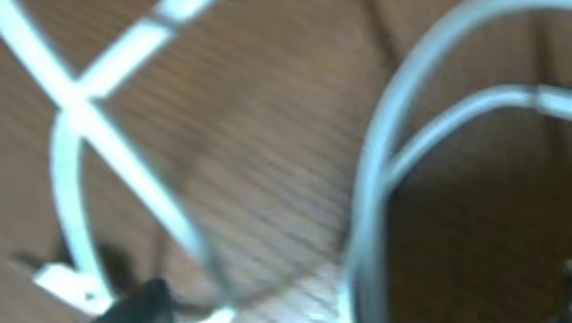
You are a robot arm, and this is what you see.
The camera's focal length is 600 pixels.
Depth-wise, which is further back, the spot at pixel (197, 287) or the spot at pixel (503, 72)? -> the spot at pixel (197, 287)
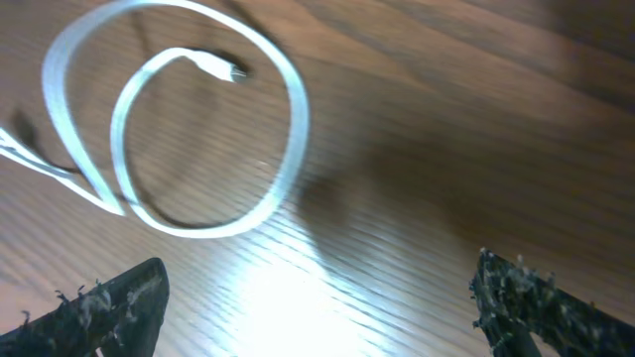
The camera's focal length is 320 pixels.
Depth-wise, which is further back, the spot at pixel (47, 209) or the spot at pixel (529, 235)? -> the spot at pixel (47, 209)
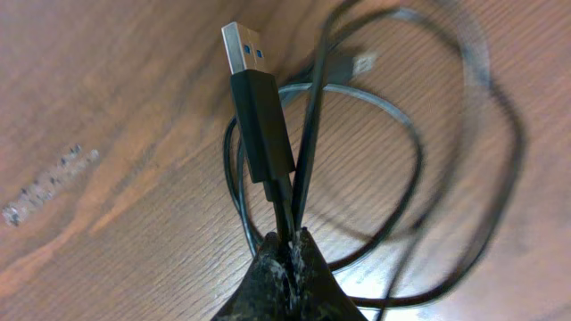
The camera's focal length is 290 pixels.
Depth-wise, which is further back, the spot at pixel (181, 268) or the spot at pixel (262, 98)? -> the spot at pixel (181, 268)
